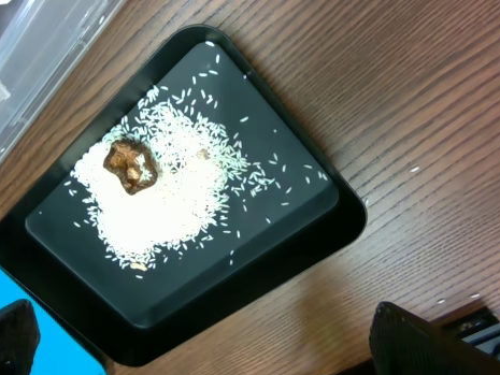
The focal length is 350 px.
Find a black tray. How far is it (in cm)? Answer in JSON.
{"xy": [137, 317], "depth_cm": 36.1}
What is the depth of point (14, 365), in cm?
8.5
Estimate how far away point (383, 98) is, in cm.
24.7
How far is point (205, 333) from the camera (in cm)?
36.0
